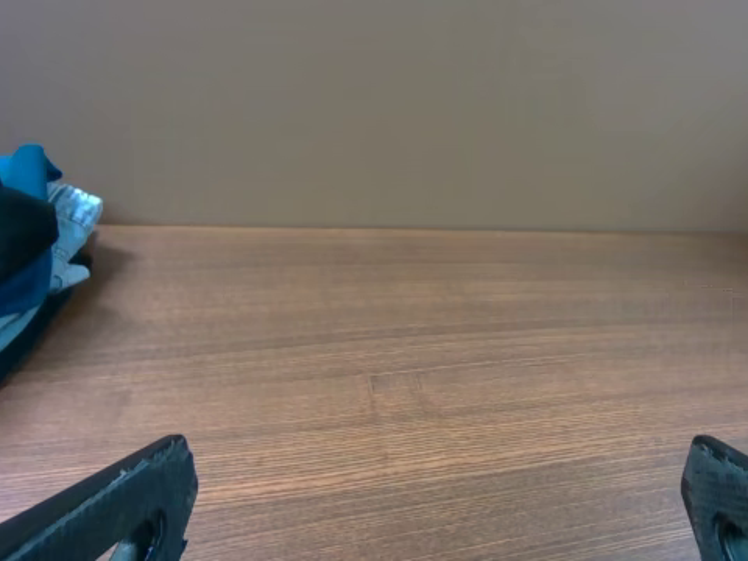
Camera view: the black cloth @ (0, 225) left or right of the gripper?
It's left for the black cloth @ (0, 225).
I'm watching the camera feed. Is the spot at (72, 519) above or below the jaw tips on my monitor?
In the photo, the spot at (72, 519) is below the jaw tips.
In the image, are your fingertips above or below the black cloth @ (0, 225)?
In the image, the fingertips are below the black cloth @ (0, 225).
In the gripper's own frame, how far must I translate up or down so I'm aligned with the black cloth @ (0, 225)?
Move the gripper 3.8 cm down.
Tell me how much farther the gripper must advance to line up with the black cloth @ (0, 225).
That'd be 23.6 cm.
